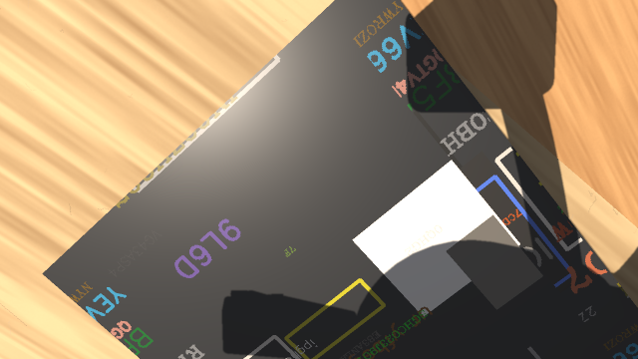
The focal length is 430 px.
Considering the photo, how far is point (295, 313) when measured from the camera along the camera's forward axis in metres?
0.177

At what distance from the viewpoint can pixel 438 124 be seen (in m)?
0.158

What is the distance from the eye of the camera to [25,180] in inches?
7.01

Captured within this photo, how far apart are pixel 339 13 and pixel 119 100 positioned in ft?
0.302

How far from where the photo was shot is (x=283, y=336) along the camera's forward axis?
0.590 ft

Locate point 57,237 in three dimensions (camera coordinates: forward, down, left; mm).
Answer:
(185, 25, 111)

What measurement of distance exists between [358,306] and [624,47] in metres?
0.145

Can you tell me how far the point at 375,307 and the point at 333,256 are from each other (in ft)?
0.093

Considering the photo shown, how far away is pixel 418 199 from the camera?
165 mm

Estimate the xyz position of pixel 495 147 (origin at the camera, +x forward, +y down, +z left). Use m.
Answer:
(0.160, -0.012, -0.065)

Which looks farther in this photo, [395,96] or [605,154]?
[605,154]

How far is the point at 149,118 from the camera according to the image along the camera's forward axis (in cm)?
17.2

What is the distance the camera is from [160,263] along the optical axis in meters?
0.171

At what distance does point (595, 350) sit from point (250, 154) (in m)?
0.165

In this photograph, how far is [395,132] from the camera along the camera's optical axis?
159 millimetres
